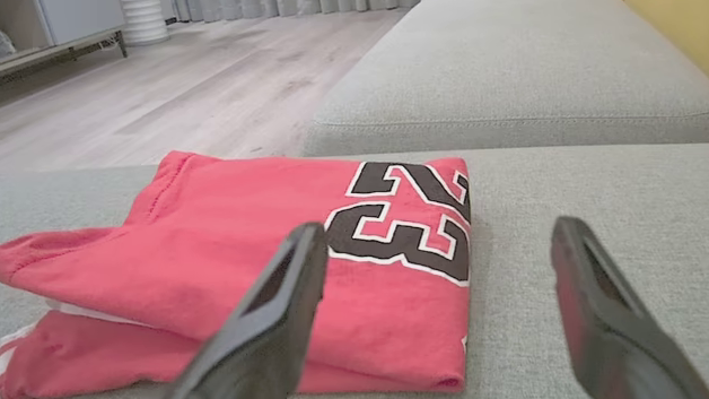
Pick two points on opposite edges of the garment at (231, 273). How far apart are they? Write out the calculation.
Actual size ≈ 21.0 cm
Opposite edges: (2, 280), (469, 267)
Size in pixels = sqrt((469 - 2)^2 + (280 - 267)^2) = 467 px
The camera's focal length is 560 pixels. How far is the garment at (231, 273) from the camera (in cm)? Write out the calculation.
Distance = focal length * actual size / size in pixels = 560 * 21.0 / 467 = 25.2 cm
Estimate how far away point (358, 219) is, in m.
0.278
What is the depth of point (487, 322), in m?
0.261
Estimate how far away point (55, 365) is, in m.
0.245
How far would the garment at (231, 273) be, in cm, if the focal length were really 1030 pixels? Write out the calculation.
Distance = focal length * actual size / size in pixels = 1030 * 21.0 / 467 = 46.3 cm
